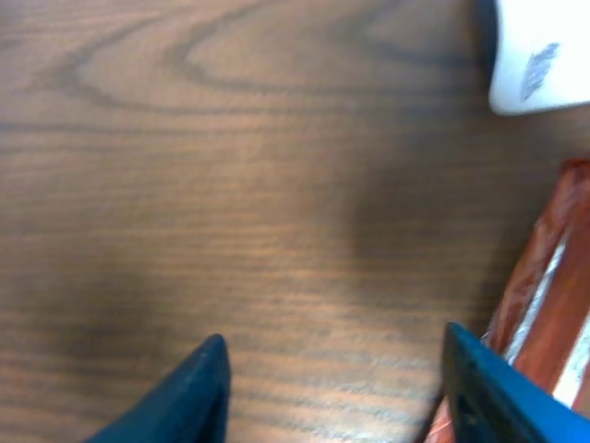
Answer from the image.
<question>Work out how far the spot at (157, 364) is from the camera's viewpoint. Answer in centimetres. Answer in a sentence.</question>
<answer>The spot at (157, 364) appears at a camera distance of 21.3 cm.</answer>
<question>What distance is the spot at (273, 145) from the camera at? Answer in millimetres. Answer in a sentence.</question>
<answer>The camera sees the spot at (273, 145) at a depth of 224 mm.</answer>
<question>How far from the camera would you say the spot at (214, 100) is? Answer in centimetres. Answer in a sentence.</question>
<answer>The spot at (214, 100) sits 24.3 cm from the camera.</answer>
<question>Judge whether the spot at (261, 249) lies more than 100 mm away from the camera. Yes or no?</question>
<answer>Yes</answer>
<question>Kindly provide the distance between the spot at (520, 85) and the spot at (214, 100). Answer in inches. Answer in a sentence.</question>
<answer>Taking depth into account, the spot at (520, 85) and the spot at (214, 100) are 6.5 in apart.</answer>
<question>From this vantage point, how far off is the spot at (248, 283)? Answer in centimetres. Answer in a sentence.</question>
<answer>From where the picture was taken, the spot at (248, 283) is about 20.9 cm away.</answer>
